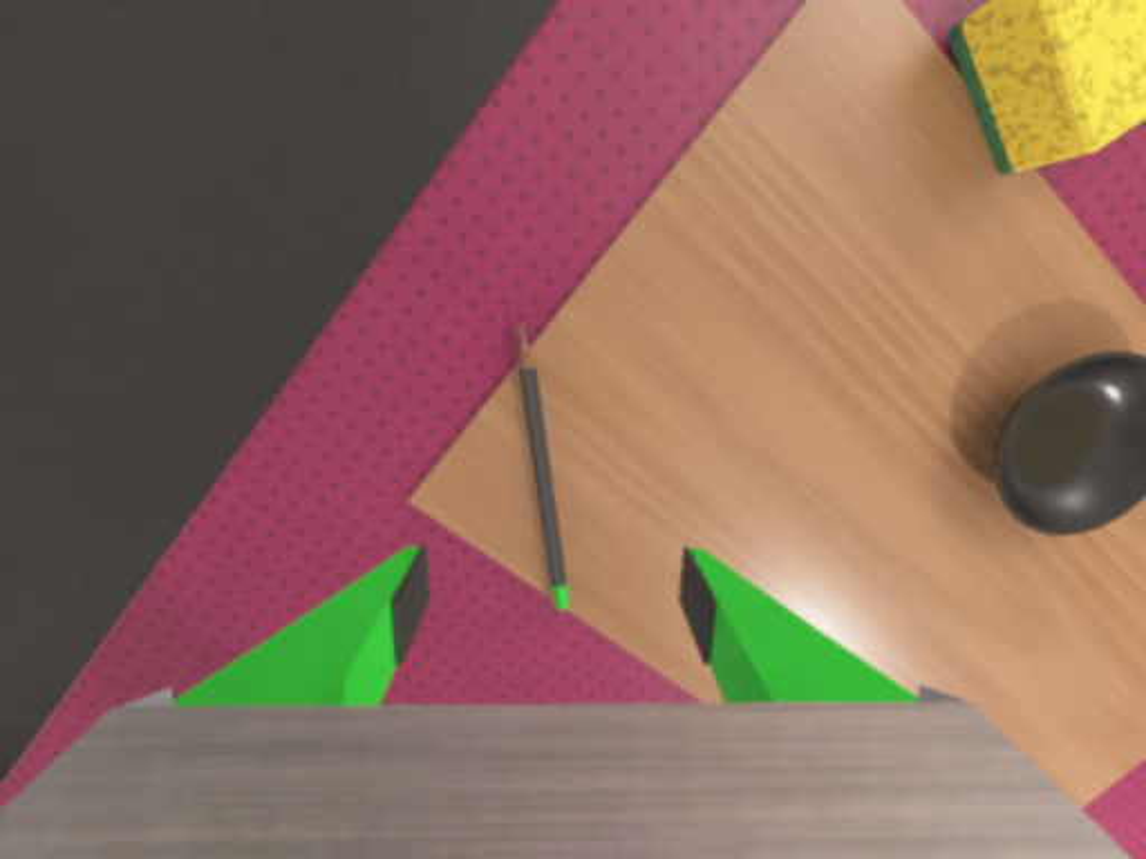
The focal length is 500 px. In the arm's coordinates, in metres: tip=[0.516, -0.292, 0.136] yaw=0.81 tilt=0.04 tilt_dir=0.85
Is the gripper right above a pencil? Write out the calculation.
Pencil: pixel (542, 473)
Spot straight below the gripper: (548, 457)
Offset right in the image ≈ -0.004 m
Offset up in the image ≈ -0.006 m
Image right, in the arm's axes = (cos(yaw), sin(yaw)) = (cos(0.81), sin(0.81)) = (0.689, 0.724)
Image up, in the arm's axes = (-sin(yaw), cos(yaw)) = (-0.724, 0.689)
Move = offset right × image right + offset up × image up = -0.004 × (0.689, 0.724) + (-0.006) × (-0.724, 0.689) = (0.002, -0.007) m
Goal = tip + move = (0.516, -0.292) + (0.002, -0.007) = (0.518, -0.299) m
Length of the move = √(0.002² + (-0.007)²) = 0.007 m
Lined up (within 0.02 m)? 0.007 < 0.02, so yes
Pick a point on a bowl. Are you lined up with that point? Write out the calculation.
Bowl: pixel (1075, 446)
Spot straight below the gripper: (548, 457)
Offset right in the image ≈ 0.278 m
Offset up in the image ≈ 0.005 m
Image right, in the arm's axes = (cos(yaw), sin(yaw)) = (cos(0.81), sin(0.81)) = (0.689, 0.724)
Image up, in the arm's axes = (-sin(yaw), cos(yaw)) = (-0.724, 0.689)
Move = offset right × image right + offset up × image up = 0.278 × (0.689, 0.724) + 0.005 × (-0.724, 0.689) = (0.188, 0.205) m
Goal = tip + move = (0.516, -0.292) + (0.188, 0.205) = (0.704, -0.087) m
Length of the move = √(0.188² + 0.205²) = 0.278 m
Lined up (within 0.02 m)? 0.278 ≥ 0.02, so no
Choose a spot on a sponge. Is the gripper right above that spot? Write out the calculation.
Sponge: pixel (1053, 74)
Spot straight below the gripper: (548, 457)
Offset right in the image ≈ 0.187 m
Offset up in the image ≈ 0.160 m
Image right, in the arm's axes = (cos(yaw), sin(yaw)) = (cos(0.81), sin(0.81)) = (0.689, 0.724)
Image up, in the arm's axes = (-sin(yaw), cos(yaw)) = (-0.724, 0.689)
Move = offset right × image right + offset up × image up = 0.187 × (0.689, 0.724) + 0.160 × (-0.724, 0.689) = (0.013, 0.246) m
Goal = tip + move = (0.516, -0.292) + (0.013, 0.246) = (0.529, -0.046) m
Length of the move = √(0.013² + 0.246²) = 0.246 m
Lined up (within 0.02 m)? 0.246 ≥ 0.02, so no
